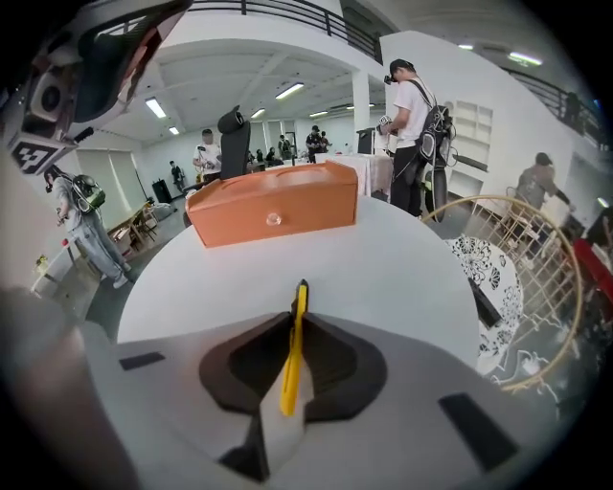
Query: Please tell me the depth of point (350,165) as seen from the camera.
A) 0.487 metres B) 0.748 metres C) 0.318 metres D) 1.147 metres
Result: D
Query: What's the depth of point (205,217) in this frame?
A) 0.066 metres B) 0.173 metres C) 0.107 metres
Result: B
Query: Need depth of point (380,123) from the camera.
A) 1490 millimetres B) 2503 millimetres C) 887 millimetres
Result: C
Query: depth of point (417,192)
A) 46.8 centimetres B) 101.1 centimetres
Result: B
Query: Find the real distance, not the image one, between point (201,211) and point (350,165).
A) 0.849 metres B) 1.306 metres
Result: B
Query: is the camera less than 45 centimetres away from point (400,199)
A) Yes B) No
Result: B
